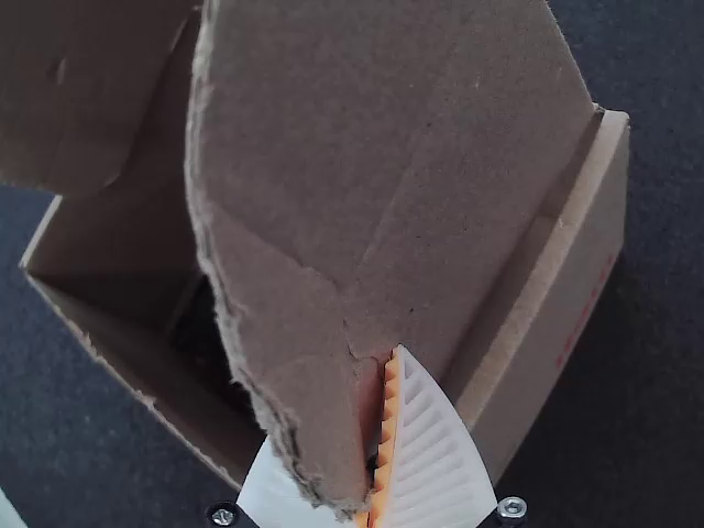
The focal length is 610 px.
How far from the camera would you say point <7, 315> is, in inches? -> 12.8in
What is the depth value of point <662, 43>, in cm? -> 22.8cm
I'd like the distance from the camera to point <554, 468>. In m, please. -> 0.189m
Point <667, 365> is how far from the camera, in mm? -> 186mm
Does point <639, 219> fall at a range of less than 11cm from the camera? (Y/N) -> N
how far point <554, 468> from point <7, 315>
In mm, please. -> 325mm
